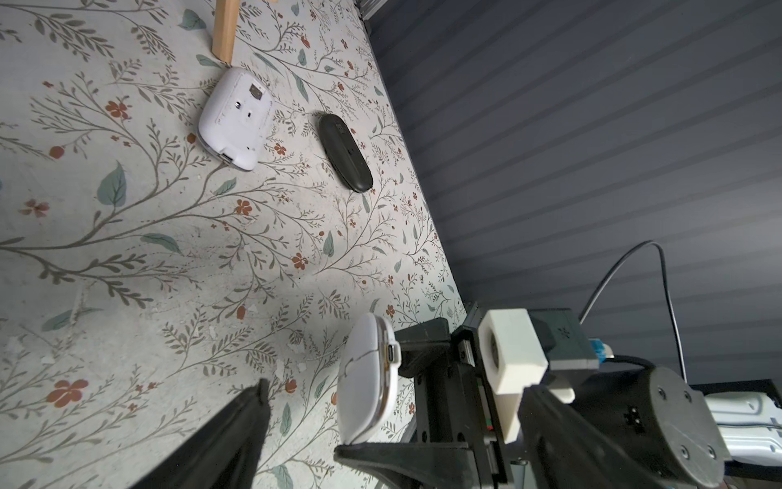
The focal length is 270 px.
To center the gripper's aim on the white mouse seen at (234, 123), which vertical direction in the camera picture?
up

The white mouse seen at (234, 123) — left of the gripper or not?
yes

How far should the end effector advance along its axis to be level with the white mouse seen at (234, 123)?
20.8 cm

